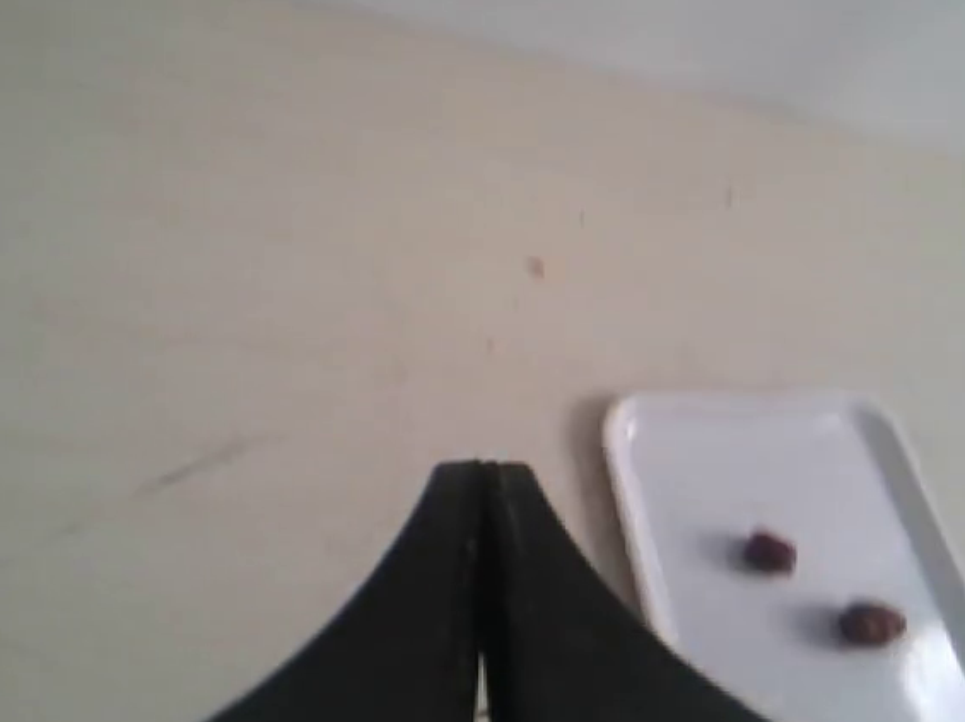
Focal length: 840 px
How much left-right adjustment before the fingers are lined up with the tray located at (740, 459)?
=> Best guess: 137 mm to the right.
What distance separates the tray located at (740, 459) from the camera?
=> Looks like 450 mm.
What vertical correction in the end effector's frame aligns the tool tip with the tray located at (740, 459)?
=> It's 166 mm down in the gripper's frame.
